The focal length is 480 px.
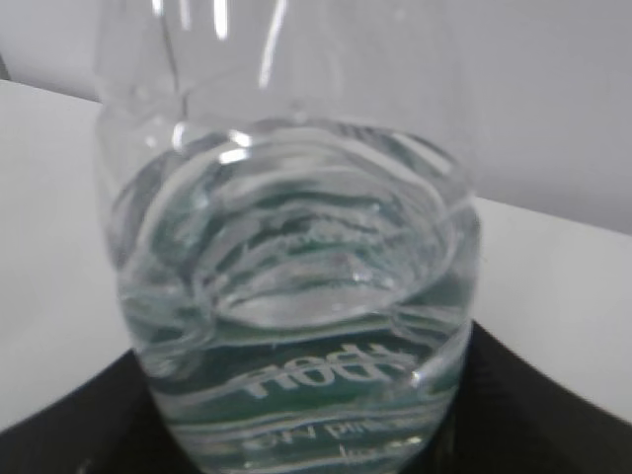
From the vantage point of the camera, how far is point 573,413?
0.07 m

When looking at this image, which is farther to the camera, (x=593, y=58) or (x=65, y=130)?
(x=65, y=130)

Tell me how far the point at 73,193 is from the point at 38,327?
132 mm

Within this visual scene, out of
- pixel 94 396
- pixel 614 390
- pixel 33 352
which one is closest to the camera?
pixel 94 396

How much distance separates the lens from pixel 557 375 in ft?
0.61

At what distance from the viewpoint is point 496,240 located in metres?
0.26

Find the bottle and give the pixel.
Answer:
[297,295]

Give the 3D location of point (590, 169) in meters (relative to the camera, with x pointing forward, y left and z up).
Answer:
(0.270, -0.150, 0.027)

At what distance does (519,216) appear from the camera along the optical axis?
278 millimetres

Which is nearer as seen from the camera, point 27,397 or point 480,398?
point 480,398

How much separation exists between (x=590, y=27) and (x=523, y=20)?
31 mm

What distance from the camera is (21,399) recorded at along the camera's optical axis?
19.9cm

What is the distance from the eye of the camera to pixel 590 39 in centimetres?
23.8

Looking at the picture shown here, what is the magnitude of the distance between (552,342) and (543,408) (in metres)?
0.15

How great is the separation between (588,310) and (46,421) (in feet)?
0.70

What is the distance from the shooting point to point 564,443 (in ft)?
0.20

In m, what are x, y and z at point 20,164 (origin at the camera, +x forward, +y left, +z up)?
(0.385, 0.235, 0.043)

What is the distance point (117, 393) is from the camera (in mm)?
77
